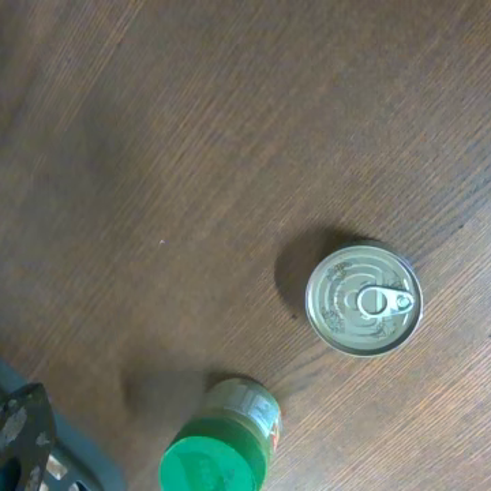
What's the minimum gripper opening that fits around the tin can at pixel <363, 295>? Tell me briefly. 7.6 centimeters, roughly.
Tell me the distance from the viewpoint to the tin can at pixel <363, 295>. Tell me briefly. Close to 29.1 centimeters.
